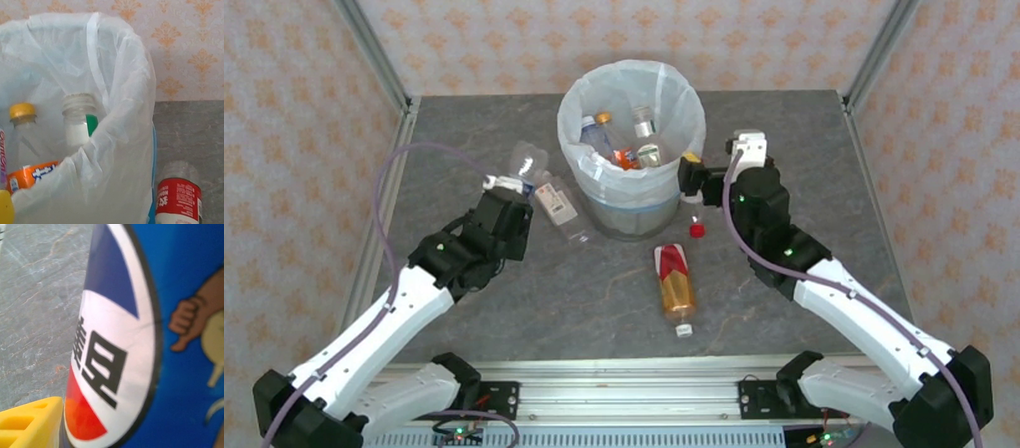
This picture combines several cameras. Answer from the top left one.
Are the gripper fingertips closer than 2.1 cm to the white bag seen at (x=90, y=167)?
Answer:
no
The distance from the gripper fingertips to the red-labelled bottle seen at (x=176, y=217) is what? Reply in plain English.
Answer:
The separation between the fingertips and the red-labelled bottle seen at (x=176, y=217) measures 25 cm.
